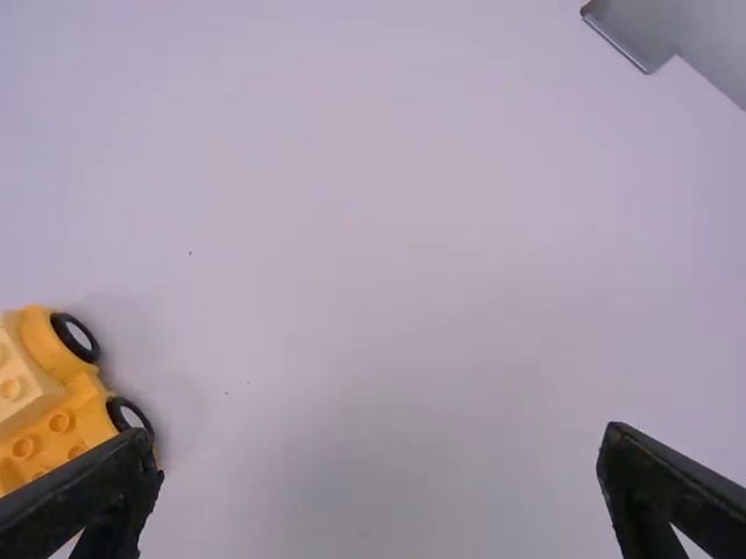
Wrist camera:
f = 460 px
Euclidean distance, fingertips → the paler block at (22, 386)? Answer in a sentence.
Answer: The gap is 6.2 inches.
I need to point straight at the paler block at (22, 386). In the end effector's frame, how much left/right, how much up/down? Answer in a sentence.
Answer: It's 5.3 inches to the left and 1.5 inches down in the gripper's frame.
